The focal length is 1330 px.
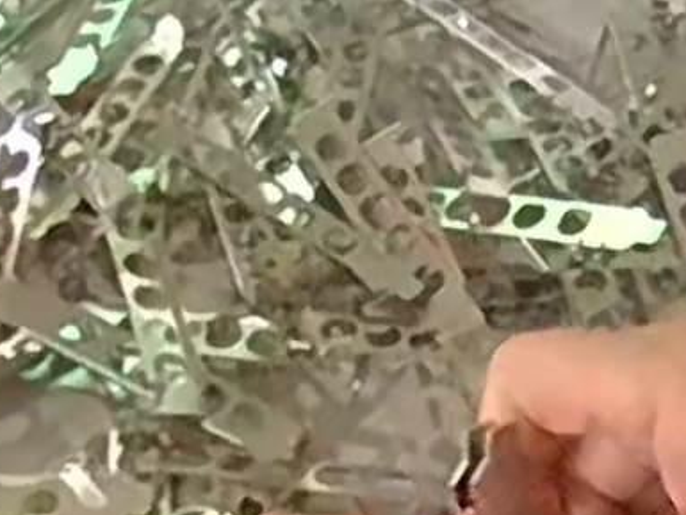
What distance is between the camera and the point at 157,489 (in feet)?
1.42

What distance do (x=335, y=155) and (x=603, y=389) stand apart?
241 mm

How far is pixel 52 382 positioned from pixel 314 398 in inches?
3.74

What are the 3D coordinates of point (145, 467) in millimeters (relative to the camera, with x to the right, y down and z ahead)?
(-62, 66, 436)

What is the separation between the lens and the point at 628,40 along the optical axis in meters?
0.56

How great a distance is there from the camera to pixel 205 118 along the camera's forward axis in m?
0.54

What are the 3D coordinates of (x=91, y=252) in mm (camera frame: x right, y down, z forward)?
(-92, -2, 512)

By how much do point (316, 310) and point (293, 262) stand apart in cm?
2.0

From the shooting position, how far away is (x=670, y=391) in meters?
0.28

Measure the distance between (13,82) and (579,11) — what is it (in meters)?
0.24

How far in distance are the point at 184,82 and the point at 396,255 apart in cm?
13.9

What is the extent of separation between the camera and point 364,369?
18.38 inches

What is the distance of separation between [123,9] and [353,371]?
0.22m

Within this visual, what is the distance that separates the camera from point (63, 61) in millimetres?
566

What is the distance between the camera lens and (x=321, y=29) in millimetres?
566

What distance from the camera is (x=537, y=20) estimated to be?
0.59 meters

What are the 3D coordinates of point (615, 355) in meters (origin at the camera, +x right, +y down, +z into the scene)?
(0.061, 0.022, 0.293)

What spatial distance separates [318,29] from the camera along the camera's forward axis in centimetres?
56.6

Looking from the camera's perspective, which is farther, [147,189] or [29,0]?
[29,0]

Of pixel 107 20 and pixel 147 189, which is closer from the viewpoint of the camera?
pixel 147 189
